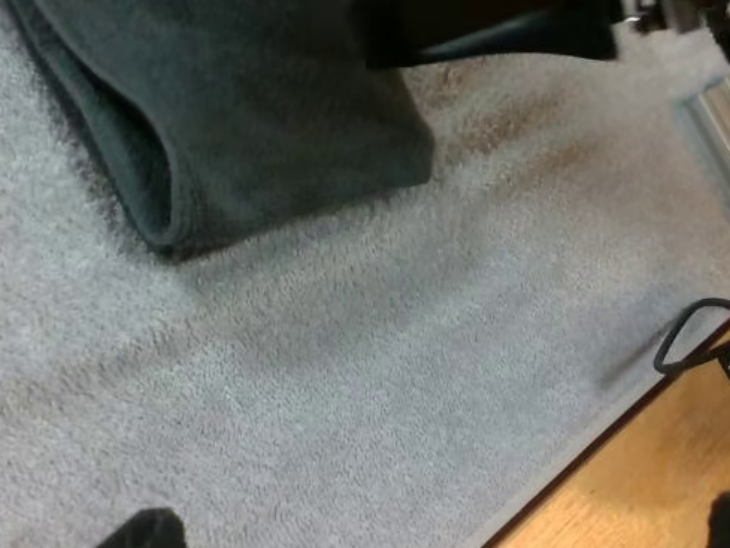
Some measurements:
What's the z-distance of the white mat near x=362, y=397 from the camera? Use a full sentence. In this image, the depth of the white mat near x=362, y=397 is roughly 36.1 centimeters.
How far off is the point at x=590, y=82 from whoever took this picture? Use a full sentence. The distance between the lens and the point at x=590, y=82 is 50.7 centimeters.
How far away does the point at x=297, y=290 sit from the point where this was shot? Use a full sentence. The range from the camera to the point at x=297, y=290 is 36.3 centimeters.
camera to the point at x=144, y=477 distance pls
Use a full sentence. In camera coordinates, the point at x=144, y=477 has a depth of 30.7 centimeters.
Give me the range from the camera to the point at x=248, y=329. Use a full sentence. From the look of it, the point at x=248, y=329 is 34.6 centimeters from the camera.
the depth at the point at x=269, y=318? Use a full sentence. The point at x=269, y=318 appears at a camera distance of 35.2 centimeters.
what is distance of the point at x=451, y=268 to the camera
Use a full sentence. From the look of it, the point at x=451, y=268 is 40.9 centimeters from the camera.
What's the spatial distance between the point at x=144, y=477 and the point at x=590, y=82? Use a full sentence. Measured point to point, the point at x=144, y=477 and the point at x=590, y=82 are 33.2 centimeters apart.
